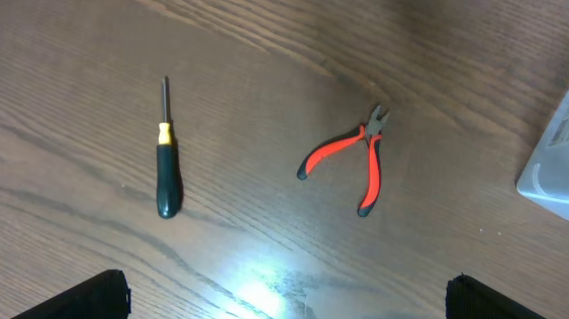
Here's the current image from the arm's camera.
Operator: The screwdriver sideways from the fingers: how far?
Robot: Left: 4.8in.
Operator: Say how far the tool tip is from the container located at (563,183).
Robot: 10.3in.
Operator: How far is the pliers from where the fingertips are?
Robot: 10.2in.
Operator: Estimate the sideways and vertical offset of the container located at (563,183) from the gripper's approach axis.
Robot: Right: 8.3in, then down: 1.7in.
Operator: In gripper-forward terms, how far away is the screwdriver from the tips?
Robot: 8.8in.
